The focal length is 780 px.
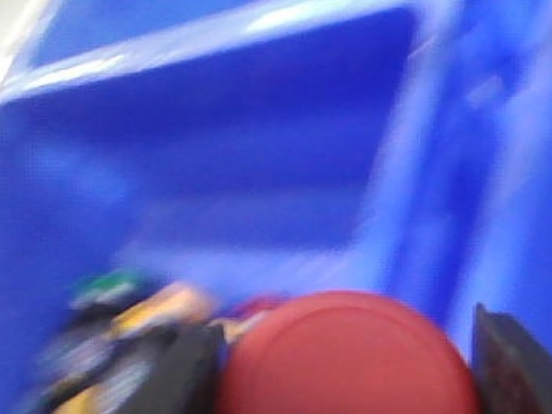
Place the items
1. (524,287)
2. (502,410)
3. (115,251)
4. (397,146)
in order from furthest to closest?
1. (115,251)
2. (397,146)
3. (524,287)
4. (502,410)

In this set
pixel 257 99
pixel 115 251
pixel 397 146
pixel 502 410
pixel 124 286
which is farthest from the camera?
pixel 115 251

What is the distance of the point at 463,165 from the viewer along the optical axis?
32.6cm

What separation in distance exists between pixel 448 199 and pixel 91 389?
35.8 centimetres

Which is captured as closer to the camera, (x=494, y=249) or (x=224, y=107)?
(x=494, y=249)

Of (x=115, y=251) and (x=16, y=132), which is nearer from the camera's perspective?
(x=16, y=132)

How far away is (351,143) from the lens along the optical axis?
18.94 inches

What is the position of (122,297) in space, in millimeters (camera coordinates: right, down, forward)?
(-116, 68, 611)

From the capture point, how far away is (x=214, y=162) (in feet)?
1.891

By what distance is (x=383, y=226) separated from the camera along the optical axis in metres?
0.291

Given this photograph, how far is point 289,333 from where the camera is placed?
114 mm

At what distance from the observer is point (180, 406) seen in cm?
9.1

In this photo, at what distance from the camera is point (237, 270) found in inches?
22.89

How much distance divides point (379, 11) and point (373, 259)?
137mm

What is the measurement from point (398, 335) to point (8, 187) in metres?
0.557

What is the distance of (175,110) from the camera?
20.52 inches

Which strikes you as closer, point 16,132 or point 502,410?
point 502,410

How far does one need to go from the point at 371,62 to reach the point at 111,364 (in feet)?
0.991

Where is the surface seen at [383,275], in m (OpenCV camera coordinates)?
(0.039, 0.025, 0.281)

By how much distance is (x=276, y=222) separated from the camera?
1.903 feet

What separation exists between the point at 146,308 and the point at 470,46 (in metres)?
0.366

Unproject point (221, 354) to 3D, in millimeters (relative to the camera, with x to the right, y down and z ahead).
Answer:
(-7, 20, 106)

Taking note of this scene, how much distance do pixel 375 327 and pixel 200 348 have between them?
26 mm
